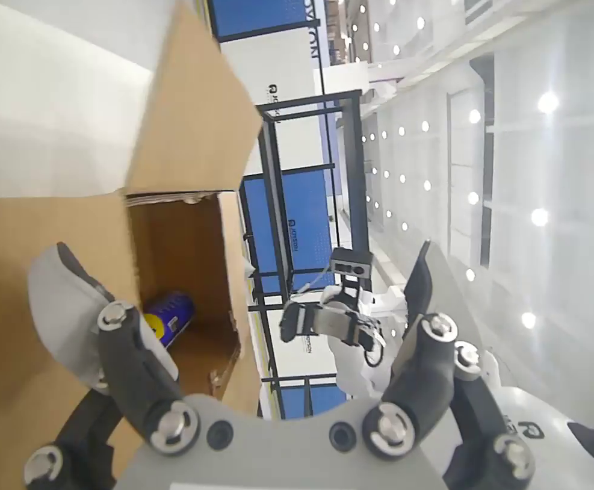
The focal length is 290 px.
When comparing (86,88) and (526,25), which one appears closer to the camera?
(86,88)

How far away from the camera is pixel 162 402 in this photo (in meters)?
0.066

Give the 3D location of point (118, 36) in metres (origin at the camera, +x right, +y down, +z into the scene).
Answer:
(-0.922, -1.081, 1.349)

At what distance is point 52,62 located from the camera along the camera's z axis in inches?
11.35

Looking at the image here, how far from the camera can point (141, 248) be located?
17.63 inches

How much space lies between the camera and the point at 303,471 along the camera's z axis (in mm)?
53

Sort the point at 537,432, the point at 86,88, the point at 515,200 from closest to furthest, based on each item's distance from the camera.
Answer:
1. the point at 86,88
2. the point at 537,432
3. the point at 515,200

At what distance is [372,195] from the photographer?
28.281 feet

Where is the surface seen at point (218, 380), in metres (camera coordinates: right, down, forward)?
(-0.097, 0.167, 0.355)

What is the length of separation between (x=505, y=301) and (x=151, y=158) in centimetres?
680.1

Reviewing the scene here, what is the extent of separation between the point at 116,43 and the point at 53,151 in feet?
5.042

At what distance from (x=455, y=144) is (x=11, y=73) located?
7.383 meters

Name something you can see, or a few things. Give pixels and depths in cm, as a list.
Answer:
- can (170,315): 41.8 cm

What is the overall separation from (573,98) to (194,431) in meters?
6.065

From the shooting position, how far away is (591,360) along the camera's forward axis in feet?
13.240

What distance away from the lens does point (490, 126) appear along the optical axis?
17.583 ft

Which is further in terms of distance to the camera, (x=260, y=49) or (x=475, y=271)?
(x=475, y=271)

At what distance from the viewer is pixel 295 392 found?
3.153m
